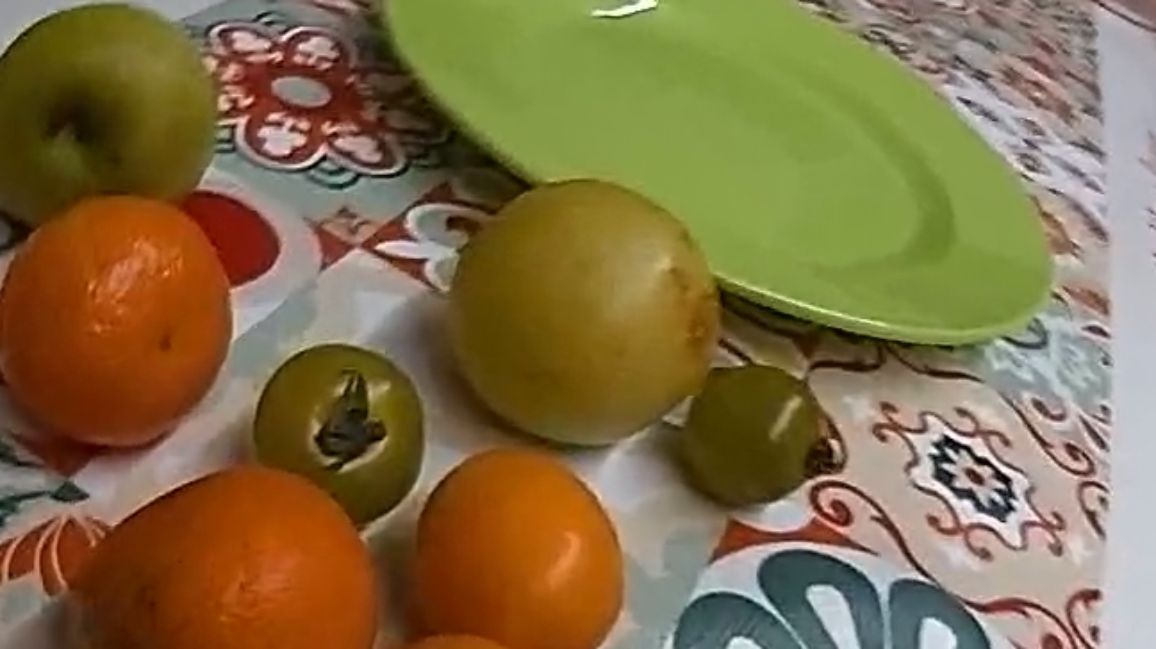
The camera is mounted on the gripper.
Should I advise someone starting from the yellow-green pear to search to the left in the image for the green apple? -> yes
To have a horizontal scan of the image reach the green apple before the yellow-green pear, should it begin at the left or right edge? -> left
